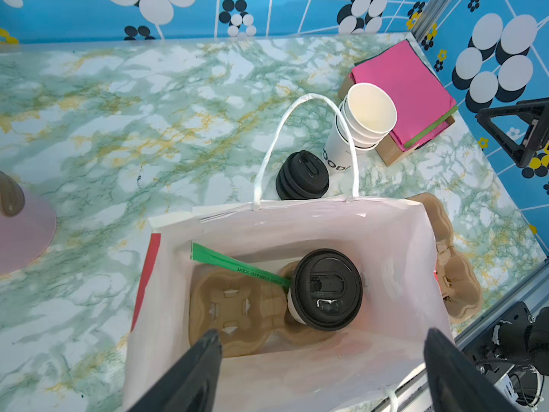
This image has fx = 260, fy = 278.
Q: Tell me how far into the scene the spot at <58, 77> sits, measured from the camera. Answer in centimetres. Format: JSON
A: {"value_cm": 48.3}
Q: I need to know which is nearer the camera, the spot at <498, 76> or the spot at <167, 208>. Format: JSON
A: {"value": "spot at <167, 208>"}
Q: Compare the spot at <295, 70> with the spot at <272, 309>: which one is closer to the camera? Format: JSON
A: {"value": "spot at <272, 309>"}
